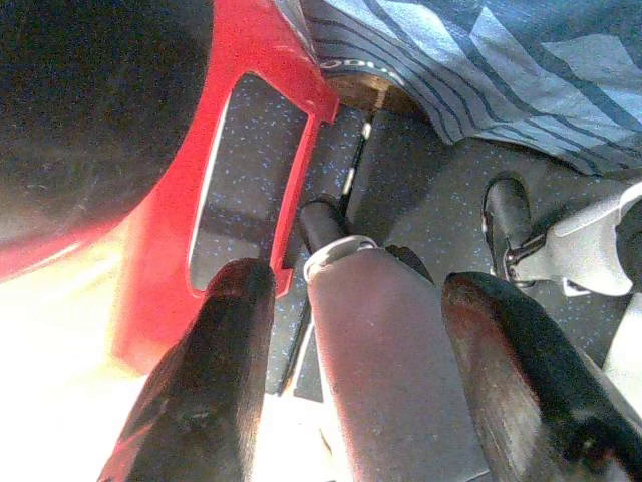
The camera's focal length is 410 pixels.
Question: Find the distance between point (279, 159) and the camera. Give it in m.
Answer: I'd say 0.625 meters.

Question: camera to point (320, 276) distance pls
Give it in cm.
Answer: It's about 25.8 centimeters away.

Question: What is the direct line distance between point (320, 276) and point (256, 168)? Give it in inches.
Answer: About 16.0 inches apart.

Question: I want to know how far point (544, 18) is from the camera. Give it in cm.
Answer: About 25.9 centimeters from the camera.

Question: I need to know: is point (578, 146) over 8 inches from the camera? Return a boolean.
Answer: True

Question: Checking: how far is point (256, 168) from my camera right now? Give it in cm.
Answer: Depth: 62.8 centimeters.

